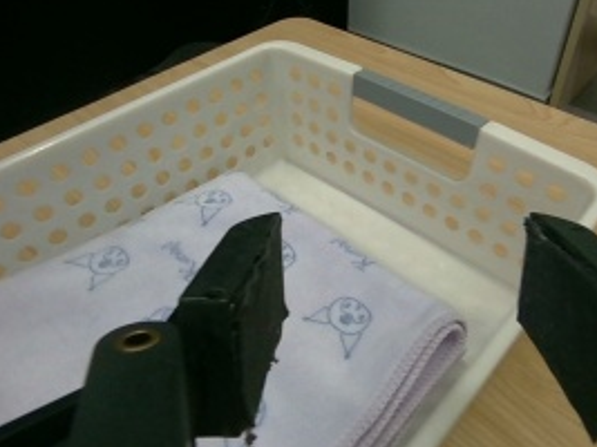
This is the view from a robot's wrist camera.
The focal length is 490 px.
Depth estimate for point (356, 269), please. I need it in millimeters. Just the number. 226
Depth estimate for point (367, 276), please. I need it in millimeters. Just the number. 222
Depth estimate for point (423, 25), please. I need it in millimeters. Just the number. 1374
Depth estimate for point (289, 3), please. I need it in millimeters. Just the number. 1214
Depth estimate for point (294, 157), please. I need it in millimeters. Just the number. 333
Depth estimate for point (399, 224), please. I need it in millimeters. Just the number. 286
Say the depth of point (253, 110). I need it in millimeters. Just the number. 305
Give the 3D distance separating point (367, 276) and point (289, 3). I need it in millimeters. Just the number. 1146
